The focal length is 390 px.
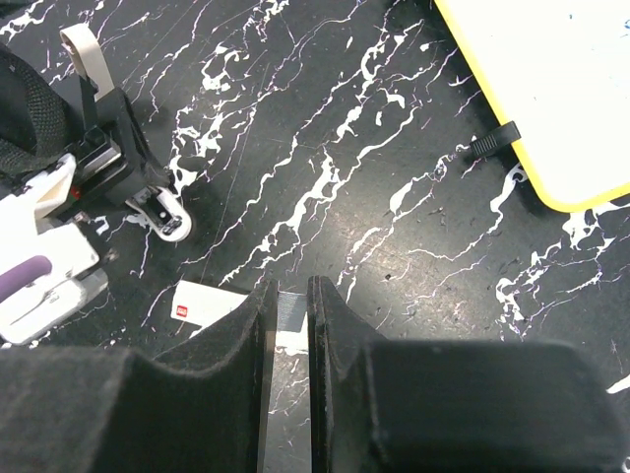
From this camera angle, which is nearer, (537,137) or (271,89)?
(537,137)

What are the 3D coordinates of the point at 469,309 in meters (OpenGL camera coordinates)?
(0.111, -0.050, -0.278)

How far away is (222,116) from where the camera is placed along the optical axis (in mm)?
318

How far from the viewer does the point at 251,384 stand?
67 mm

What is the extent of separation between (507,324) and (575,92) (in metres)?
0.158

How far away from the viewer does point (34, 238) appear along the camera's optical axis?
150 millimetres

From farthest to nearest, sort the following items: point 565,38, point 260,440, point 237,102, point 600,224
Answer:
1. point 237,102
2. point 600,224
3. point 565,38
4. point 260,440

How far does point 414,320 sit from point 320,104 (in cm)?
18.2

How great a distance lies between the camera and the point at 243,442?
67 mm

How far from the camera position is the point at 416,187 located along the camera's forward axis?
11.51 inches

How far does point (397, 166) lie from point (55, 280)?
231 millimetres

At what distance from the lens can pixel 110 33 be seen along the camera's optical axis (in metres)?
0.339

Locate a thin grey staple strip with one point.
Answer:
(292,315)

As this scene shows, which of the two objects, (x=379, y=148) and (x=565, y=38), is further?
(x=379, y=148)

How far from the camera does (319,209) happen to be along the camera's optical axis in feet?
0.983

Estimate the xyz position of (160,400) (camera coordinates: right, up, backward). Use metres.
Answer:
(-0.014, -0.014, -0.034)

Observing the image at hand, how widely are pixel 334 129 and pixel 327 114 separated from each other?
0.54 inches

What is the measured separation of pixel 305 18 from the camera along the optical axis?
1.043 ft
